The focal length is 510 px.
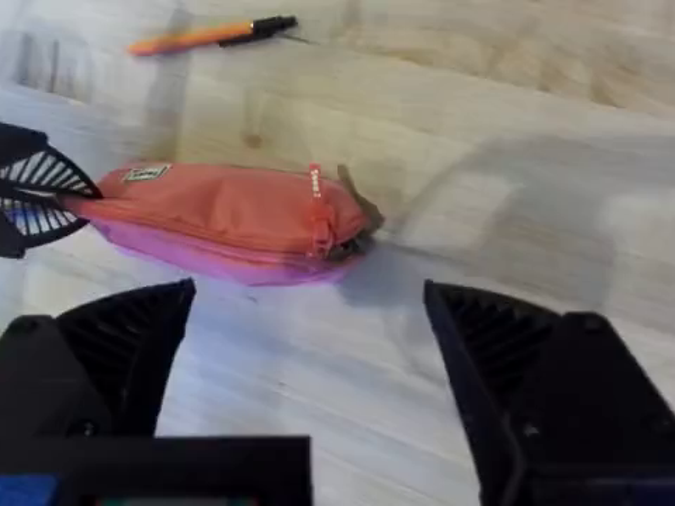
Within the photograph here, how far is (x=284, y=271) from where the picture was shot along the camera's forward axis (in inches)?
13.25

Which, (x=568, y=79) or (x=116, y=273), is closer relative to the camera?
(x=568, y=79)

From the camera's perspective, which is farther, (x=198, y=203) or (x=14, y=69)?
(x=14, y=69)

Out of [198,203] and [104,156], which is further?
[104,156]

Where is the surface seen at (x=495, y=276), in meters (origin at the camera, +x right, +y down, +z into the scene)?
(0.115, 0.017, 0.386)

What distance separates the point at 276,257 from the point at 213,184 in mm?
73

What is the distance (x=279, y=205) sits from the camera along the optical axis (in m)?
0.34

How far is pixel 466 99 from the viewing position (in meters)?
0.37

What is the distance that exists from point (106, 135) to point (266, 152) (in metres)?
0.15

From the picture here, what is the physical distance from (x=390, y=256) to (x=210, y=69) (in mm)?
209

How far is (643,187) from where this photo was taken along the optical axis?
358 mm

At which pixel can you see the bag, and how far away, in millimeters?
(222, 211), 344 millimeters

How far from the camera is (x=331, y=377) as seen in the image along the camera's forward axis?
423 millimetres

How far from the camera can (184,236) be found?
0.34 meters

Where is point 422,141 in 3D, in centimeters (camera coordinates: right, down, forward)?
(6.2, -8.3, 38.4)

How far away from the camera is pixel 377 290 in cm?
40.6

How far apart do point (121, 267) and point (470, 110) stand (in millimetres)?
320

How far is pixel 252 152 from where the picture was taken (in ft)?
1.35
